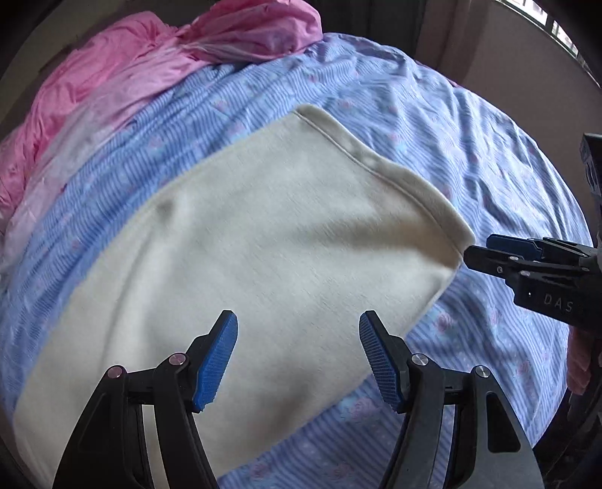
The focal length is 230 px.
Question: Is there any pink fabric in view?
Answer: Yes, there is pink fabric at the upper left.

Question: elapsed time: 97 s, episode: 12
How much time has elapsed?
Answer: 97 seconds

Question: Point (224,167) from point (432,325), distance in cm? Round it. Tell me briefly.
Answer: They're about 25 cm apart.

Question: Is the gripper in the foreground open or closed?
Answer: It's open.

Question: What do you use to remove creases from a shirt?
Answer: An iron

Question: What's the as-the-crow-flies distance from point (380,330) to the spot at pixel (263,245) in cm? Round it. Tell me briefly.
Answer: My estimate is 12 cm.

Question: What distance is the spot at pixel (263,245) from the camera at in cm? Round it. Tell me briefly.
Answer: Its depth is about 19 cm.

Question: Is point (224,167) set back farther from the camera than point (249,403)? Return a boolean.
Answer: true

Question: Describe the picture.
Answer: A cream cloth lies on blue striped, patterned fabric with pink fabric at the upper left, while an open black gripper with blue pads is in the foreground and a second gripper reaches the cloth's corner from the right.

